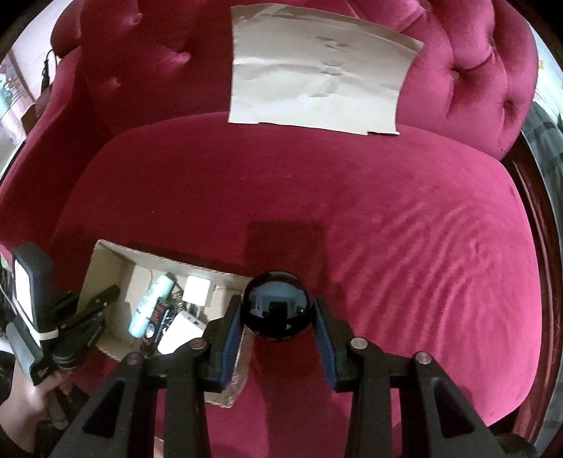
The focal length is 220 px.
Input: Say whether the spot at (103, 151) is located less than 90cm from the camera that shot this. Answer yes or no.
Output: Yes.
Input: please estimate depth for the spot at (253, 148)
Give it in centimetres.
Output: 33.6
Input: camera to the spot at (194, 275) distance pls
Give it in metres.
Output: 0.224
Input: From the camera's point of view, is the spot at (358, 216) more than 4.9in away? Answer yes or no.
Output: Yes.
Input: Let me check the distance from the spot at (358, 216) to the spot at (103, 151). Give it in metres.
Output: 0.573
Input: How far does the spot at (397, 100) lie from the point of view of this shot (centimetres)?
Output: 33.3
